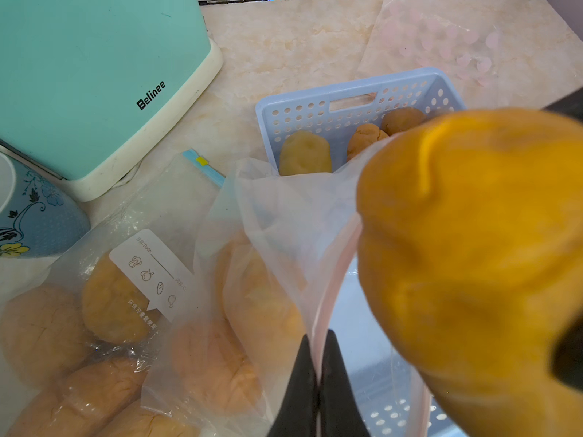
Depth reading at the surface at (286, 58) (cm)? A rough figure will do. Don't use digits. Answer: Forty-one centimetres.
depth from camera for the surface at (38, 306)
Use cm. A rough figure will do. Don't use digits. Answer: Twenty-four centimetres.
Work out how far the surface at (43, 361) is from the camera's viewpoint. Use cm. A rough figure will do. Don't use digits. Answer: Twenty-three centimetres.
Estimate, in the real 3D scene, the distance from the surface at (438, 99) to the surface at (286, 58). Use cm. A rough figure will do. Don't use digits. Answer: Twenty-five centimetres.
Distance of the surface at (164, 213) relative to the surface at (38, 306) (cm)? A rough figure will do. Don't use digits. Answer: Thirteen centimetres.
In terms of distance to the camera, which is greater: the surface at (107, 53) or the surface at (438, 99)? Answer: The surface at (438, 99).
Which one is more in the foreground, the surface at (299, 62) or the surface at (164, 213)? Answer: The surface at (164, 213).
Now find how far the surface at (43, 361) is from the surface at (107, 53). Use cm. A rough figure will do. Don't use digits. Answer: Twenty-six centimetres.
